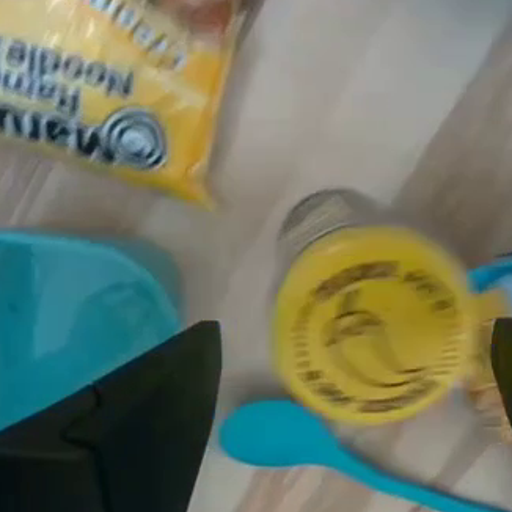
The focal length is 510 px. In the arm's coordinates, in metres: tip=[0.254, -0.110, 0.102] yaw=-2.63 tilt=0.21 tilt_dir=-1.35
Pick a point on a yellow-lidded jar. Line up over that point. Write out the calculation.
Yellow-lidded jar: at (373, 327)
Where the gripper would land: (363, 337)
Gap right in the picture ~ 0.002 m
Gap up in the picture ~ 0.002 m
Picture right, in the arm's axes = (cos(yaw), sin(yaw)) = (cos(-2.63), sin(-2.63)) = (-0.872, -0.490)
Picture up, in the arm's axes = (-sin(yaw), cos(yaw)) = (0.490, -0.872)
Move = gap right * picture right + gap up * picture up = 0.002 * (-0.872, -0.490) + 0.002 * (0.490, -0.872) = (-0.001, -0.003) m
New position = tip + move = (0.254, -0.110) + (-0.001, -0.003) = (0.253, -0.113) m
Length of the move = sqrt((-0.001)**2 + (-0.003)**2) = 0.003 m
Lined up before moving (within 0.02 m)? 0.003 < 0.02, so yes
